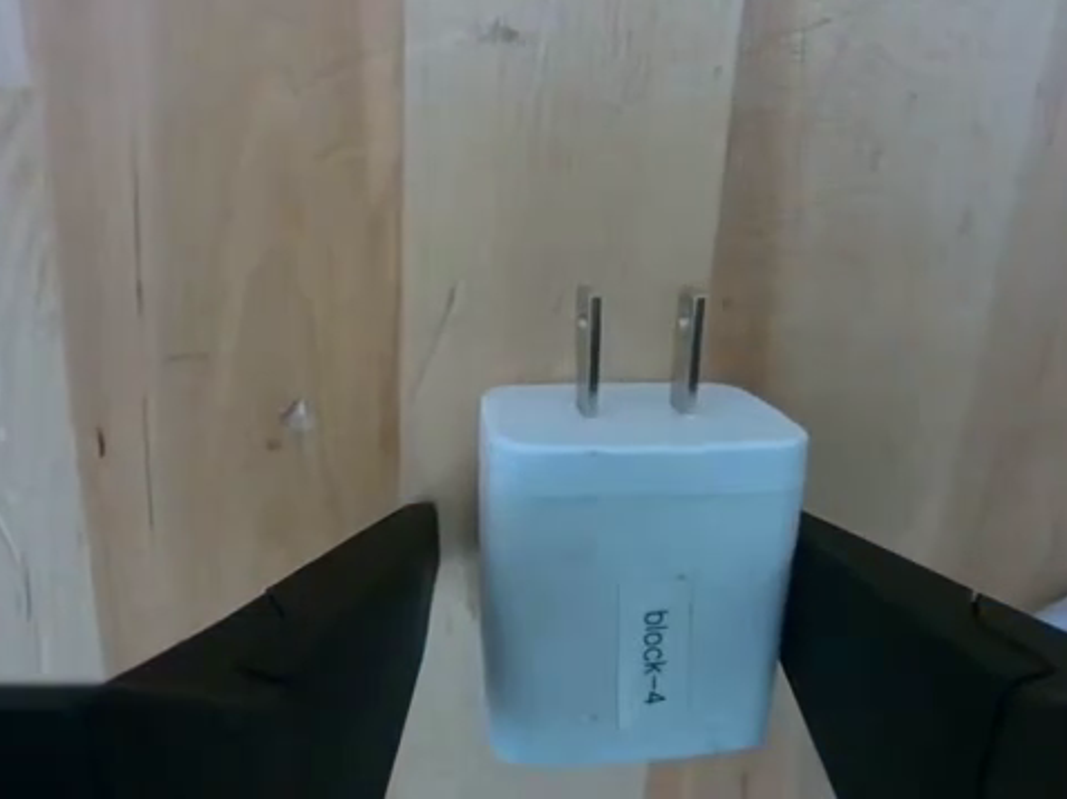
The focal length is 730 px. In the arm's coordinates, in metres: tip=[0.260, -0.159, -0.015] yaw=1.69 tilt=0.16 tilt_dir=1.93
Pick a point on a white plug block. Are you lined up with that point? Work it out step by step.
White plug block: pixel (638, 562)
Where the gripper would land: (599, 529)
Error right in the picture ~ -0.004 m
Error up in the picture ~ 0.012 m (measured parallel to the ground, though from here the point appears below the landing spot)
Picture right, in the arm's axes = (cos(yaw), sin(yaw)) = (cos(1.69), sin(1.69)) = (-0.119, 0.993)
Picture up, in the arm's axes = (-sin(yaw), cos(yaw)) = (-0.993, -0.119)
Move = error right * picture right + error up * picture up = -0.004 * (-0.119, 0.993) + 0.012 * (-0.993, -0.119) = (-0.011, -0.005) m
Target = tip + move = (0.260, -0.159) + (-0.011, -0.005) = (0.249, -0.164) m
Length of the move = sqrt((-0.011)**2 + (-0.005)**2) = 0.012 m
Lined up (within 0.02 m)? 0.012 < 0.02, so yes
